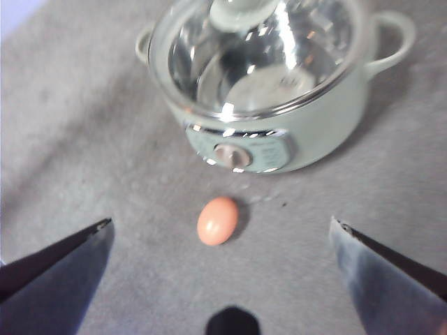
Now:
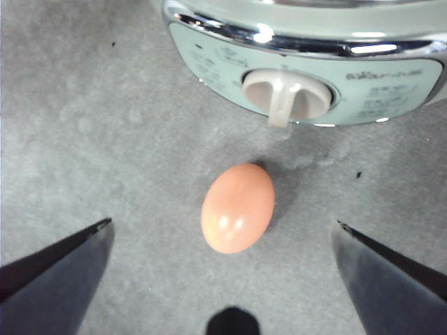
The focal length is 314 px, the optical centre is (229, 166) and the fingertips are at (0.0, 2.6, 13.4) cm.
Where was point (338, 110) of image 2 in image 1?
[255, 161]
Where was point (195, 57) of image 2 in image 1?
[196, 142]
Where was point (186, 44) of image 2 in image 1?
[193, 136]
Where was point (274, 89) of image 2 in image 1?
[225, 151]
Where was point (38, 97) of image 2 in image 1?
[109, 171]
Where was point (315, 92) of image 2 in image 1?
[240, 151]
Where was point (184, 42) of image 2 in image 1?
[191, 136]
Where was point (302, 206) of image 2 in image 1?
[255, 223]
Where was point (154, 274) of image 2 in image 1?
[168, 267]
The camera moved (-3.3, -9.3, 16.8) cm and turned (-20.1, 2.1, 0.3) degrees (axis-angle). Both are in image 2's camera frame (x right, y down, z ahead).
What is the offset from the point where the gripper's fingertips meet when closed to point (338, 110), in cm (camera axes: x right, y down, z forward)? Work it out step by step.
Same point in image 1: (255, 161)
Lens distortion: small
Without the rotation = (255, 161) rotated by (20.1, -2.1, -0.3) degrees = (244, 45)
Parallax in x = 244 - 338 = -94 px
Pixels from centre = 244 - 229 = 15 px
Depth = (focal length · move right - pixels from centre · move ahead) / parallax = (314 · (-3.3) - 15 · 16.8) / (-94) = (-1036.2 - 252) / (-94) = -1288.2 / (-94) = 13.7 cm
Right of the camera = (x - centre x) · depth / focal length = (338 - 229) · 13.7 / 314 = 4.8 cm
Down from the camera = (y - centre y) · depth / focal length = (110 - 166) · 13.7 / 314 = -2.4 cm
Offset = (right, down, depth) - fingertips = (4.8, -2.4, 13.7) - (0.0, 2.6, 13.4) = (4.8, -5.0, 0.3) cm
Would the fingertips close on that exact spot? no
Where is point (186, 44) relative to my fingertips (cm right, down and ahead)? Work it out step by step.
Same point in image 1: (193, 136)
Lens distortion: small
Without the rotation = (193, 136) rotated by (20.1, -2.1, -0.3) degrees = (176, 16)
Parallax in y = 16 - 44 = -28 px
Pixels from centre = 16 - 166 = -150 px
Depth = (focal length · move down - pixels from centre · move ahead) / parallax = (314 · (-9.3) - (-150) · 16.8) / (-28) = (-2920.2 - (-2520)) / (-28) = -400.2 / (-28) = 14.3 cm
Right of the camera = (x - centre x) · depth / focal length = (186 - 229) · 14.3 / 314 = -2.0 cm
Down from the camera = (y - centre y) · depth / focal length = (44 - 166) · 14.3 / 314 = -5.6 cm
Offset = (right, down, depth) - fingertips = (-2.0, -5.6, 14.3) - (0.0, 2.6, 13.4) = (-2.0, -8.2, 0.9) cm
Would the fingertips close on that exact spot? no
